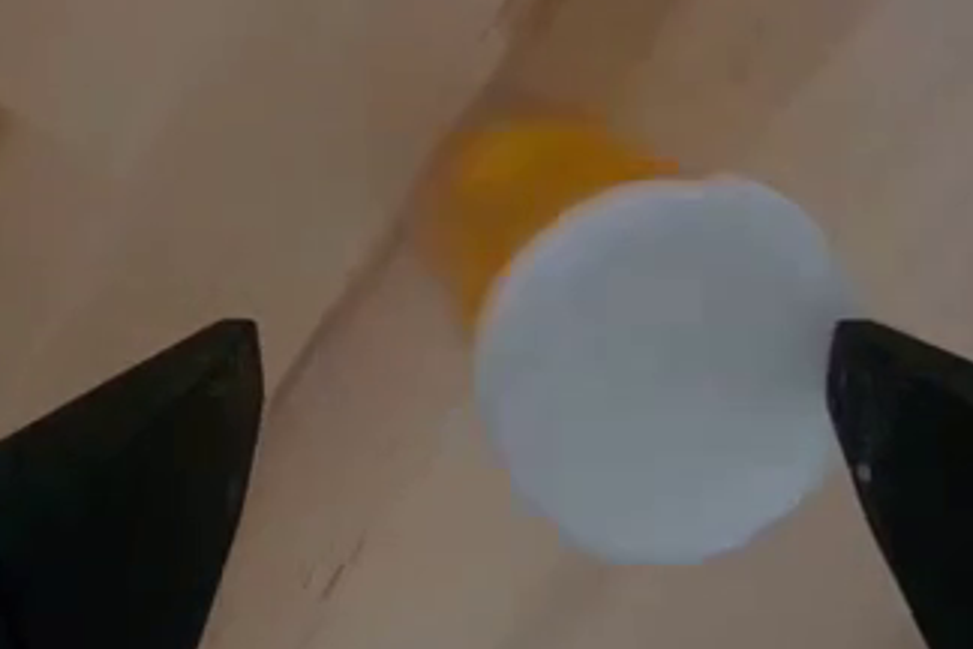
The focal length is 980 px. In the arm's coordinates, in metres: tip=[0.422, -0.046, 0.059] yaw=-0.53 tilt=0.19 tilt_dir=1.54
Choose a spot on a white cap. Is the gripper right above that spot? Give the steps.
White cap: pixel (665, 310)
Going straight down, the gripper lands at: (558, 370)
Offset right in the image: about 0.012 m
Offset up in the image: about 0.008 m
Image right, in the arm's axes = (cos(yaw), sin(yaw)) = (cos(-0.53), sin(-0.53)) = (0.863, -0.506)
Image up, in the arm's axes = (-sin(yaw), cos(yaw)) = (0.506, 0.863)
Move = offset right * image right + offset up * image up = 0.012 * (0.863, -0.506) + 0.008 * (0.506, 0.863) = (0.014, 0.001) m
Target = tip + move = (0.422, -0.046) + (0.014, 0.001) = (0.436, -0.045) m
Distance to move = sqrt(0.014^2 + 0.001^2) = 0.014 m
Lined up (within 0.02 m)? 0.014 < 0.02, so yes
